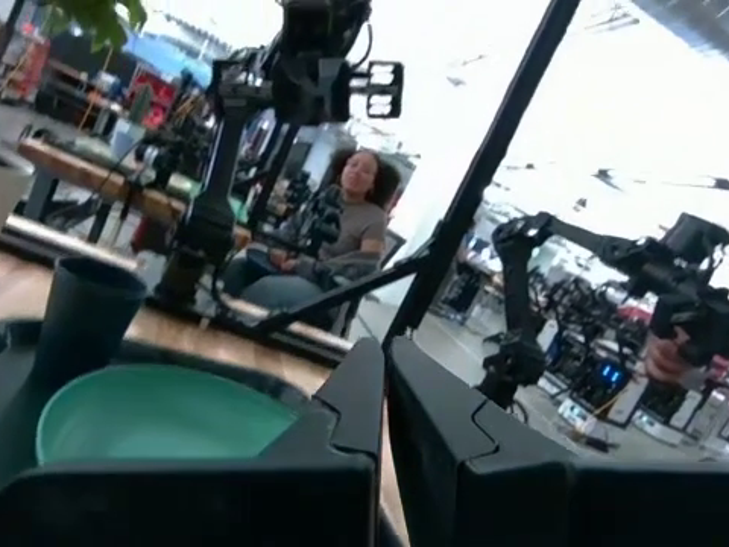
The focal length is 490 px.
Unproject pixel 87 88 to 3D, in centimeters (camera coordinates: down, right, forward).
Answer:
(-178.3, -267.9, 464.9)

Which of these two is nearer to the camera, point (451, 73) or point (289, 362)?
point (289, 362)

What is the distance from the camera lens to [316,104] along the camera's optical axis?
492mm

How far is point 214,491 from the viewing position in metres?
0.03

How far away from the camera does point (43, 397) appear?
1.367 feet

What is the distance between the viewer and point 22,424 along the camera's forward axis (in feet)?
1.23

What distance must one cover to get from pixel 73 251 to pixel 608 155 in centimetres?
497.1

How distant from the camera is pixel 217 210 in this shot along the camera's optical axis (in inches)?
28.12

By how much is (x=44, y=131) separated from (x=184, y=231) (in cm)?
140.6

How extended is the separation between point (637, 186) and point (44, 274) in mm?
5040

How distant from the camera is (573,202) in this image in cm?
489.3

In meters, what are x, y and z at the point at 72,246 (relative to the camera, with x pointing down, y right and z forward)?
(-0.041, -0.451, 0.741)

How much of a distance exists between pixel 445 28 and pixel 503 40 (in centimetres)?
52.6

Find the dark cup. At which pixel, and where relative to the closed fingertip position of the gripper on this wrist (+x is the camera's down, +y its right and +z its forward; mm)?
(87, 310), offset (12, -244, 301)

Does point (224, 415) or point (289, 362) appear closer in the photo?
point (224, 415)

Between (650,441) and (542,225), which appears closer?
(542,225)

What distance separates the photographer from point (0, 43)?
1.677 feet

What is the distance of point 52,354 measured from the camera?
427 millimetres
